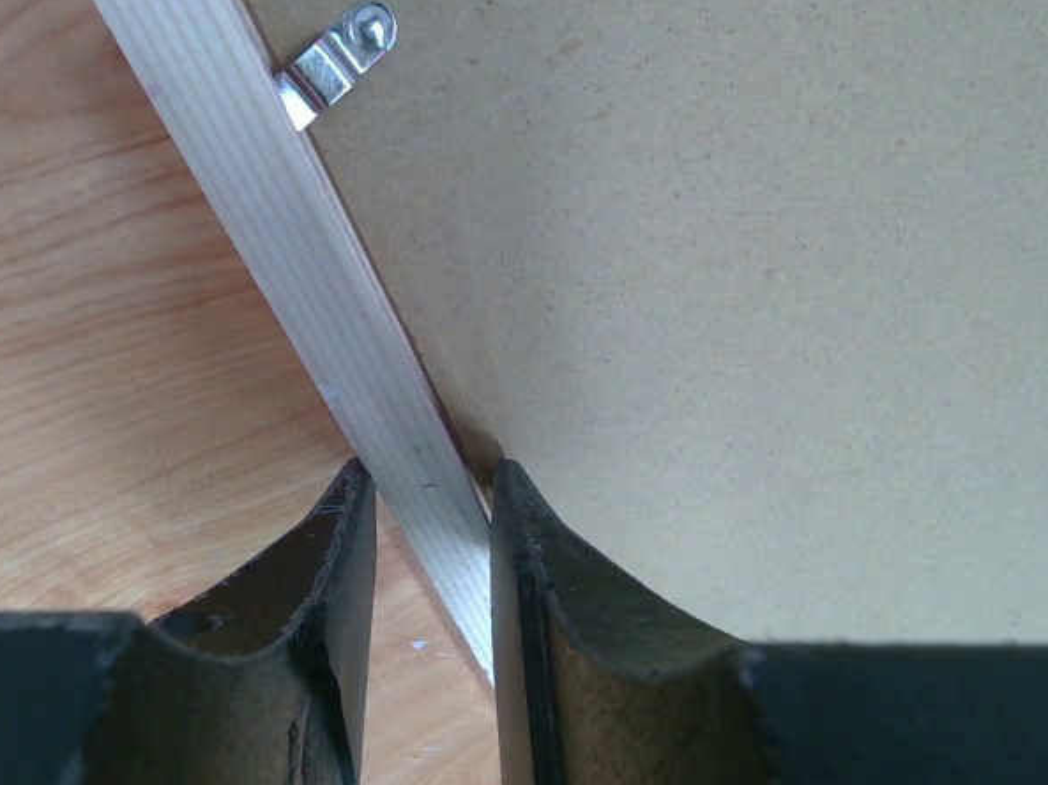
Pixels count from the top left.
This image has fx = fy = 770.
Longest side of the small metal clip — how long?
around 0.021 m
